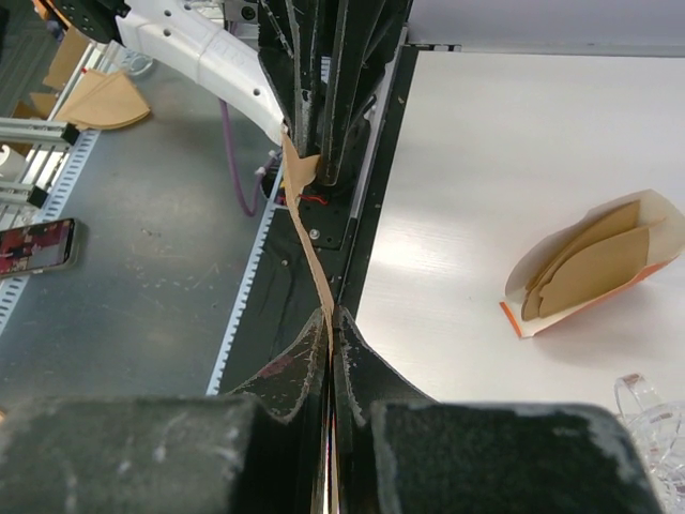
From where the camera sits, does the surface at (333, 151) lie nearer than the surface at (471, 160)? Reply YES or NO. YES
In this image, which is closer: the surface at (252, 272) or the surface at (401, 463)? The surface at (401, 463)
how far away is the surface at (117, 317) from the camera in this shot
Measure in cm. About 56.4 cm
